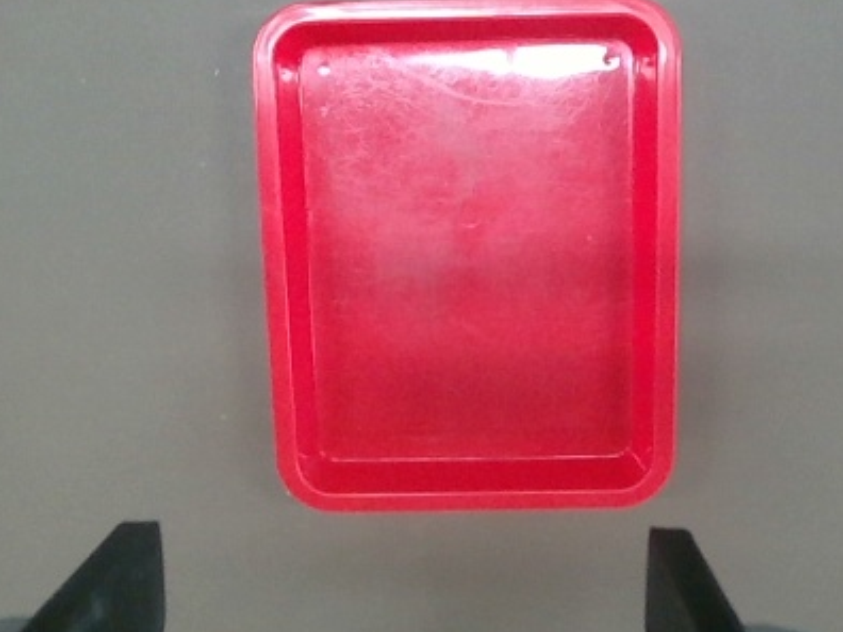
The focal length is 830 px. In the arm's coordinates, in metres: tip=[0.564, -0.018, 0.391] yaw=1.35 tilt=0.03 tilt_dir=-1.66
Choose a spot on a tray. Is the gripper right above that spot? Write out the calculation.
Tray: at (469, 156)
Where the gripper would land: (462, 264)
Gap right in the picture ≈ 0.005 m
Gap up in the picture ≈ 0.073 m
Picture right, in the arm's axes = (cos(yaw), sin(yaw)) = (cos(1.35), sin(1.35)) = (0.219, 0.976)
Picture up, in the arm's axes = (-sin(yaw), cos(yaw)) = (-0.976, 0.219)
Move = gap right × picture right + gap up × picture up = 0.005 × (0.219, 0.976) + 0.073 × (-0.976, 0.219) = (-0.070, 0.021) m
New position = tip + move = (0.564, -0.018) + (-0.070, 0.021) = (0.494, 0.003) m
Length of the move = √((-0.070)² + 0.021²) = 0.073 m
Lined up (within 0.02 m)? 0.073 ≥ 0.02, so no
